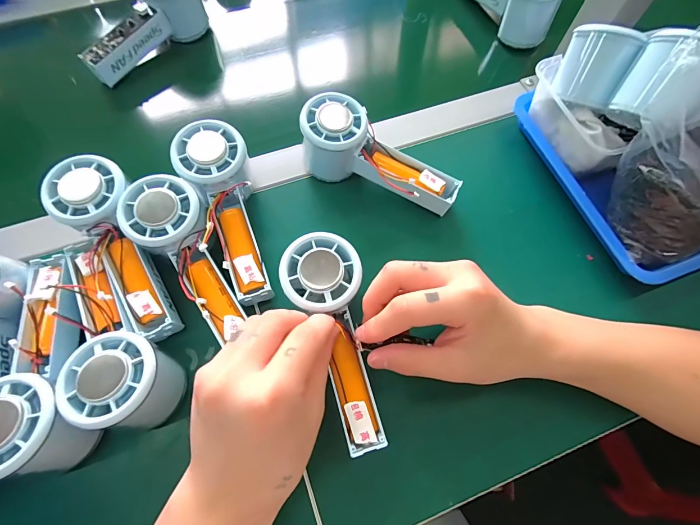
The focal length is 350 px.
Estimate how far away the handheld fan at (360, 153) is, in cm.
32.3
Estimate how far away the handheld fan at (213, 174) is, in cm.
29.7
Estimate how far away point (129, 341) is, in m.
0.228
